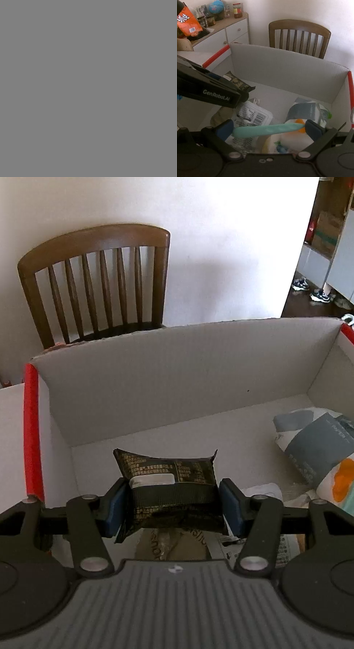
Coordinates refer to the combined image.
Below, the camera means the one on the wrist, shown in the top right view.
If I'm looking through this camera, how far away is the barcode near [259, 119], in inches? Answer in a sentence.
Relative to the camera, the barcode near [259, 119] sits at a depth of 7.8 in.
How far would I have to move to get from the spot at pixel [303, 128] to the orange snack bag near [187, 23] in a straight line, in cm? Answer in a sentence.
The actual distance between the spot at pixel [303, 128] and the orange snack bag near [187, 23] is close to 68.5 cm.
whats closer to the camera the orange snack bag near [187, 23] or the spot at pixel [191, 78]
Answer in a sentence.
Comparing the orange snack bag near [187, 23] with the spot at pixel [191, 78], the nearer to the camera is the spot at pixel [191, 78].
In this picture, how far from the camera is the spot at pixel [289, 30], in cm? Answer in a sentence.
From the viewpoint of this photo, the spot at pixel [289, 30] is 79.7 cm away.
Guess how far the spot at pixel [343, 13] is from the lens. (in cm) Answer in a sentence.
Looking through the camera, the spot at pixel [343, 13] is about 57.0 cm away.
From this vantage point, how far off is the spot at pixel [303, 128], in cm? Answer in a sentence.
From the viewpoint of this photo, the spot at pixel [303, 128] is 14.6 cm away.
